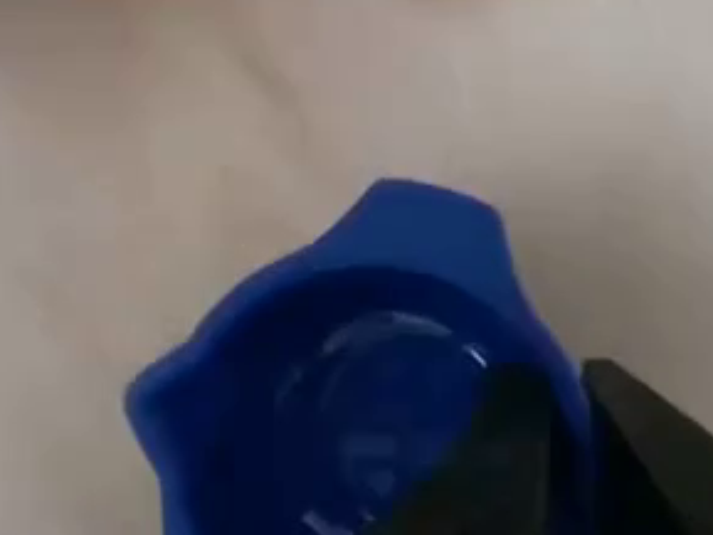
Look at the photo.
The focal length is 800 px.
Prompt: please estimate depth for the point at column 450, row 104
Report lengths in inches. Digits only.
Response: 4.2

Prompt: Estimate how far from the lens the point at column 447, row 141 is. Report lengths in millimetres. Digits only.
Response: 108

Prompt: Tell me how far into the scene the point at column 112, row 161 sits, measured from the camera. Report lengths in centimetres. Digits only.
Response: 11.8

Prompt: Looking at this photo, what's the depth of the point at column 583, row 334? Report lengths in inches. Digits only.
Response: 4.1

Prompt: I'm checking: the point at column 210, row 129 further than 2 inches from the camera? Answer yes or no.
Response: yes

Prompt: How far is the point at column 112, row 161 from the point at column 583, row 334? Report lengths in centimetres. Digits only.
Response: 7.0

